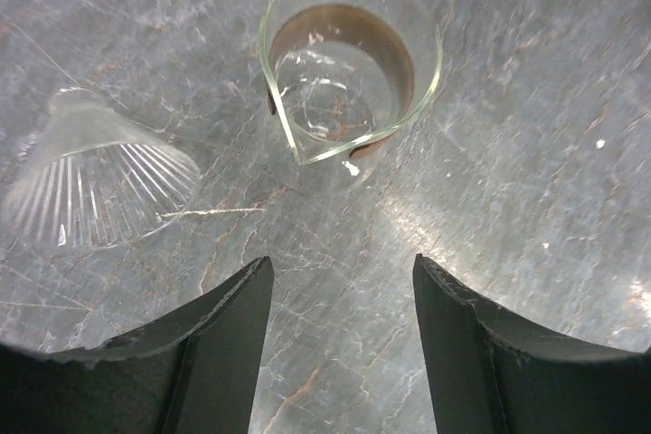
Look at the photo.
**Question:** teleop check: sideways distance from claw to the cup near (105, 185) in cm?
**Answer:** 15.9cm left

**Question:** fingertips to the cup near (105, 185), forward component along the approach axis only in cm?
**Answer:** 10.1cm

